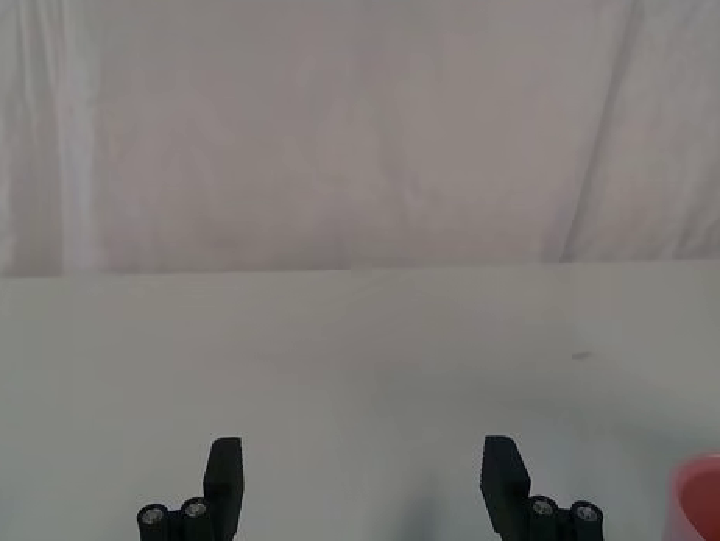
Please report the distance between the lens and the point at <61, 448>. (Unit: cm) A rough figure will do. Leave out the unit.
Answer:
36
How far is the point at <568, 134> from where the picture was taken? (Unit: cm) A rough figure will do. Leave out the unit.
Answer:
61
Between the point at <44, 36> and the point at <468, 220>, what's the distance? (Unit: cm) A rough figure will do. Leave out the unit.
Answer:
42
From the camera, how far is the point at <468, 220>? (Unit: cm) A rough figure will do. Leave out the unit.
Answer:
64
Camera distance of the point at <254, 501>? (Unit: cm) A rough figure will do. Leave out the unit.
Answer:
34
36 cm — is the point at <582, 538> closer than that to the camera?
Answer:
yes
